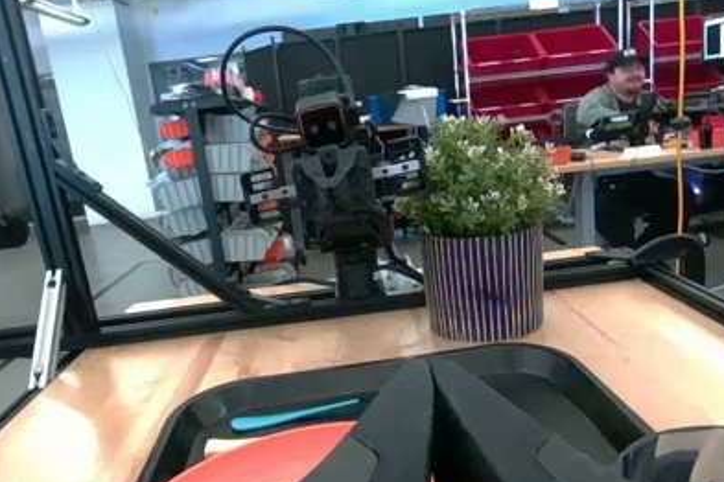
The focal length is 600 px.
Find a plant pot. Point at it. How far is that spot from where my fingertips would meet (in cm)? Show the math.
Where the fingertips would meet: pixel (426, 381), depth ~ 10.9 cm
Plant pot: pixel (485, 269), depth ~ 58.4 cm
Forward = object depth - fingertip depth = 58.4 - 10.9 = 47.5 cm
Right of the fingertips ~ 10.4 cm
Down from the fingertips ~ -2.9 cm
Straight-line distance = sqrt(forward**2 + right**2 + down**2) = sqrt(47.5**2 + 10.4**2 + (-2.9)**2) = 48.7 cm
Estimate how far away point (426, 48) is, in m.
4.070
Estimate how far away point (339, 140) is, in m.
0.612
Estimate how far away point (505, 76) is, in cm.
392.7
